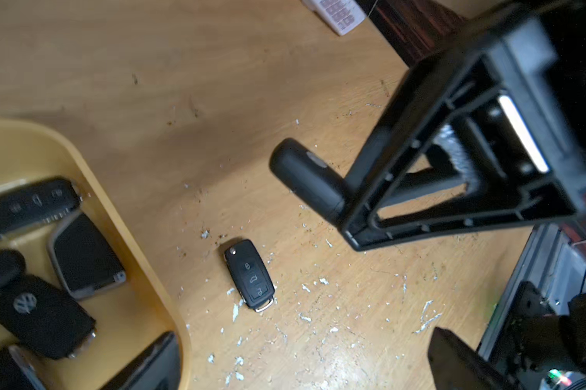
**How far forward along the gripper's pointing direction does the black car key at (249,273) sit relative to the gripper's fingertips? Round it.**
Around 14 cm.

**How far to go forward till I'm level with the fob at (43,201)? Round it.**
Around 13 cm.

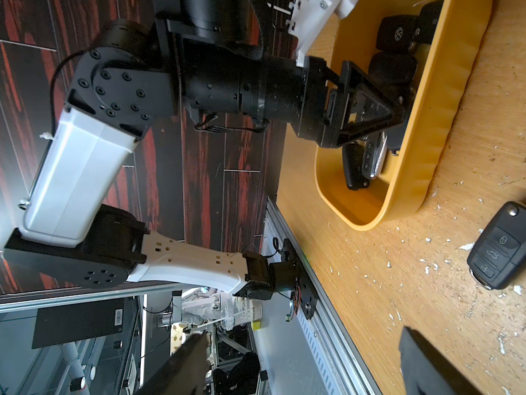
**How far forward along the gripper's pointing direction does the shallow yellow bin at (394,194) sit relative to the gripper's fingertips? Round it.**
Around 14 cm.

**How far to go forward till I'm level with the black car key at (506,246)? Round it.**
Around 9 cm.

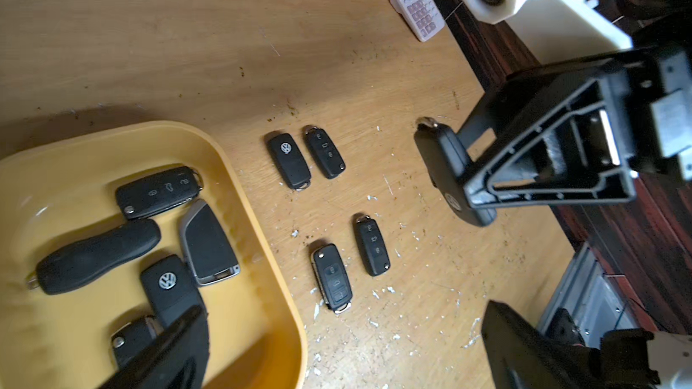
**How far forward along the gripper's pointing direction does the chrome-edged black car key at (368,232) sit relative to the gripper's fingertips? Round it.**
Around 22 cm.

